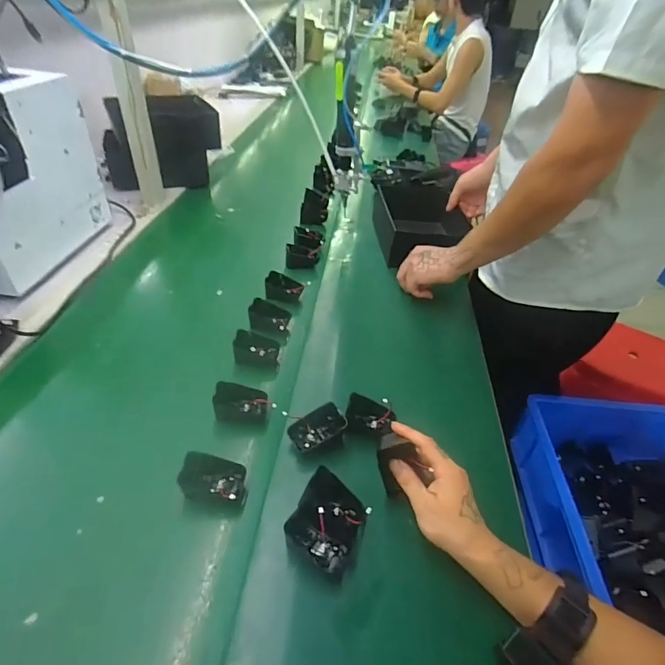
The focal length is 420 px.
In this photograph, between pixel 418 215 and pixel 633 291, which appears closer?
pixel 633 291

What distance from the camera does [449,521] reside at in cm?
41.2

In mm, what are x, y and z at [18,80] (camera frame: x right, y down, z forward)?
(-473, -380, 662)

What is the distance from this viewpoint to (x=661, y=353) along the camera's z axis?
1058 millimetres

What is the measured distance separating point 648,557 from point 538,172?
1.960 ft

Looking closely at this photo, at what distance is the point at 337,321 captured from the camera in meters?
0.740

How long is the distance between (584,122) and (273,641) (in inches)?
24.25

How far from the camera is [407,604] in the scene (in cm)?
40.5

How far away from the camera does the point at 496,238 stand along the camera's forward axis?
2.048 ft

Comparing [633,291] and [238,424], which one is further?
[633,291]

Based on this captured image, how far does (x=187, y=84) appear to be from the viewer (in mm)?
1432

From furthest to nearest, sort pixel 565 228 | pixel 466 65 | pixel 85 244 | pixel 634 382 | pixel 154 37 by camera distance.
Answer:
1. pixel 466 65
2. pixel 154 37
3. pixel 634 382
4. pixel 85 244
5. pixel 565 228

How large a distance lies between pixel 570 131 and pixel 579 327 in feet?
1.259

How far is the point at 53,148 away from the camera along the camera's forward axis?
73.0 centimetres

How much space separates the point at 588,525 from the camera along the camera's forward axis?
0.623 meters

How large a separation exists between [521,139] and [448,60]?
1.601 m

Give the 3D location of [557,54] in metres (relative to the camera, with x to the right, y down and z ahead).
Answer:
(0.299, -0.368, 0.562)

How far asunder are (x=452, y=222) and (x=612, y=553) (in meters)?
0.779

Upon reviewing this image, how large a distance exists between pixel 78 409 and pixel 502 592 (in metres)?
0.532

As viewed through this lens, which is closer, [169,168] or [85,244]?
[85,244]

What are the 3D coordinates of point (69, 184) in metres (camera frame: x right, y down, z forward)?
(-0.467, -0.263, 0.773)

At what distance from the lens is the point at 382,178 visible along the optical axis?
3.769ft

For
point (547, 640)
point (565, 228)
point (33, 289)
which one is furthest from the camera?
point (33, 289)
